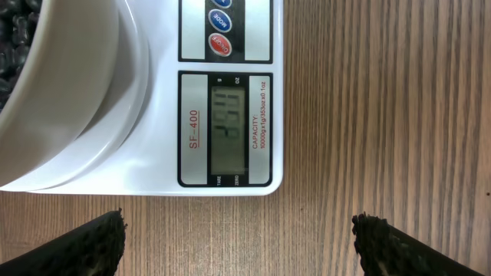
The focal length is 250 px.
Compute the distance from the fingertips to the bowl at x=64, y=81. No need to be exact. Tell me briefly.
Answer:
Estimated at 0.08 meters.
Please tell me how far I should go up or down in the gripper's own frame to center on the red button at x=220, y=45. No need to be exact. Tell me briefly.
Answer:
Just 0.06 meters up.
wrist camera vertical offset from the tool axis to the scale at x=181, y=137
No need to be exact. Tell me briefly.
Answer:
Target offset 0.01 meters up.
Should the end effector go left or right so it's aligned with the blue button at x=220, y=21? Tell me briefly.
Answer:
Left, as far as I can tell.
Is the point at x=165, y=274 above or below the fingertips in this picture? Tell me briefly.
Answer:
The point at x=165, y=274 appears below the fingertips in the picture.
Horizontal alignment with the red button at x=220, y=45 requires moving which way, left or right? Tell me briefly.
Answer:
Confirmed: left.
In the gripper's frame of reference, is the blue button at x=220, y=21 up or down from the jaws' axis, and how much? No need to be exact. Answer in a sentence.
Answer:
Move the gripper 0.07 meters up.
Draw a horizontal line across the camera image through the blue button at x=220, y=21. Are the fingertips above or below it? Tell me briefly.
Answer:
The fingertips appear below the blue button at x=220, y=21 in the camera image.
